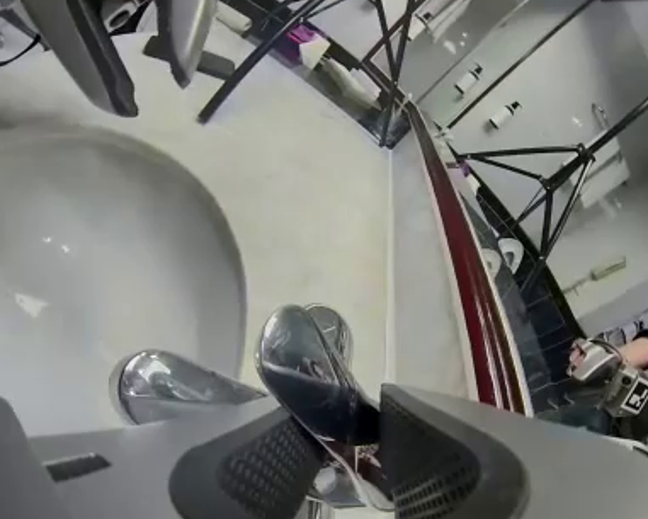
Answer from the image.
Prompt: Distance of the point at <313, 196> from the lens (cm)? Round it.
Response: 37 cm

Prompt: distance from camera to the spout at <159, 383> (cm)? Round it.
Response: 10 cm

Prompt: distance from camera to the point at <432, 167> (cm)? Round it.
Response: 43 cm

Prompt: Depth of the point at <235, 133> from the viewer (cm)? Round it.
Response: 34 cm

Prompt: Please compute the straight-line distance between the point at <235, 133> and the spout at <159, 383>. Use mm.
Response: 341 mm

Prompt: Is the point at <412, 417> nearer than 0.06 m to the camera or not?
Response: no

